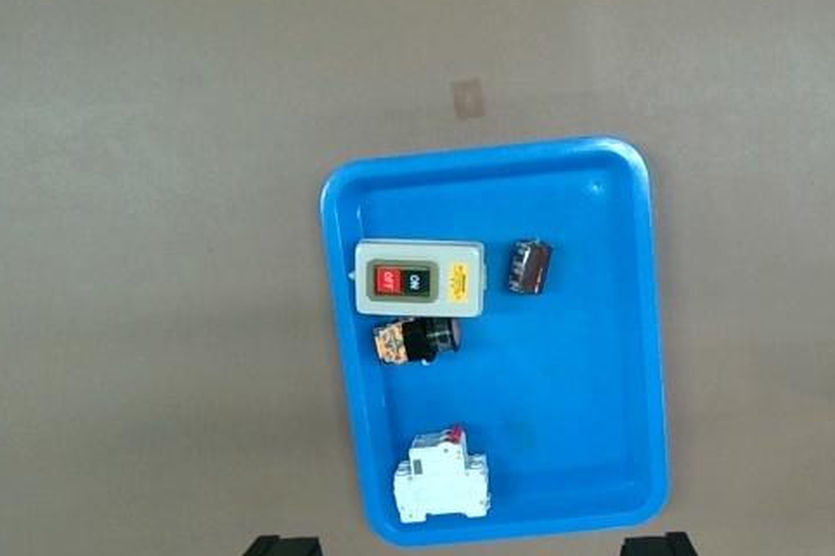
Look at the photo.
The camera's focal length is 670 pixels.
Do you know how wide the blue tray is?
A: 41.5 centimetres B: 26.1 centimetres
B

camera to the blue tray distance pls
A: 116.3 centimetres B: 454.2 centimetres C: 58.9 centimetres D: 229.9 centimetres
C

